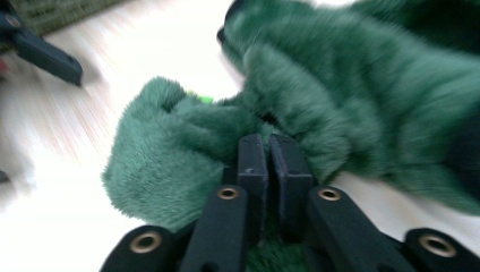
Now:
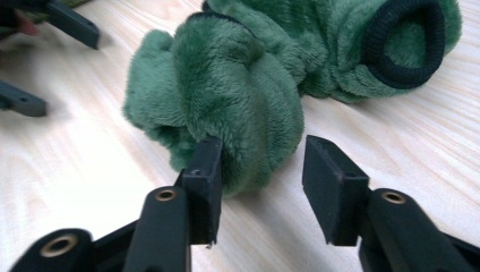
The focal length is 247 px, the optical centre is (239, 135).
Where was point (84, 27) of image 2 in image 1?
[62, 63]
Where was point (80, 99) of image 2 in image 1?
[58, 155]
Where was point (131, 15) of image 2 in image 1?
[127, 41]
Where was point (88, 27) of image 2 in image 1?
[68, 63]
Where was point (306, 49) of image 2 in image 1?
[354, 126]
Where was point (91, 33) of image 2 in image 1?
[74, 69]
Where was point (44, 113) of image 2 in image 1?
[8, 179]
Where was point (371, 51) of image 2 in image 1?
[462, 157]
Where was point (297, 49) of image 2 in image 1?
[341, 126]
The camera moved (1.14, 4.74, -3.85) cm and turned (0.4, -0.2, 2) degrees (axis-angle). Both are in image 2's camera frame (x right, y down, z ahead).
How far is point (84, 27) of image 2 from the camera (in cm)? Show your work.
Match in image 1: (62, 63)
Lens distortion: small
With the camera's turn undone = (62, 63) rotated by (-0.4, 0.2, -2) degrees = (61, 71)
Parallax in y = 71 - 27 = 44 px
Pixels from centre = 71 - 135 = -64 px
Depth = (focal length × move down - pixels from centre × move ahead) / parallax = (247 × 4.74 - (-64) × (-3.85)) / 44 = (1170.78 - 246.4) / 44 = 924.38 / 44 = 21.0 cm
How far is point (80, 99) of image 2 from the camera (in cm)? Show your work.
Match in image 1: (58, 155)
Lens distortion: small
With the camera's turn undone = (58, 155) rotated by (-0.4, 0.2, -2) degrees = (60, 163)
Parallax in y = 163 - 99 = 64 px
Pixels from centre = 163 - 135 = 28 px
Depth = (focal length × move down - pixels from centre × move ahead) / parallax = (247 × 4.74 - 28 × (-3.85)) / 64 = (1170.78 - (-107.8)) / 64 = 1278.58 / 64 = 20.0 cm
